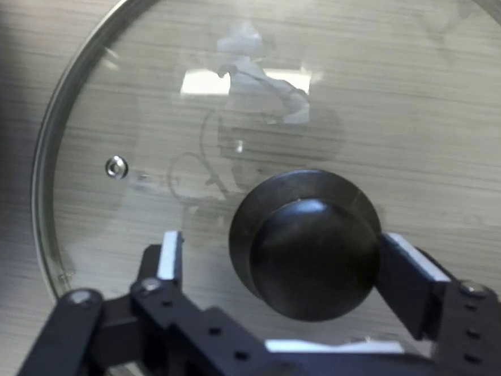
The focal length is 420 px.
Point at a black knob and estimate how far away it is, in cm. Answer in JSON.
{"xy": [305, 224], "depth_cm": 14.8}
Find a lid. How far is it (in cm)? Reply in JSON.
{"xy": [392, 92], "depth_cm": 18.3}
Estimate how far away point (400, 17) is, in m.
0.175
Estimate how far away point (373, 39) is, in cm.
17.8
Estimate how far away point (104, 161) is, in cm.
20.3
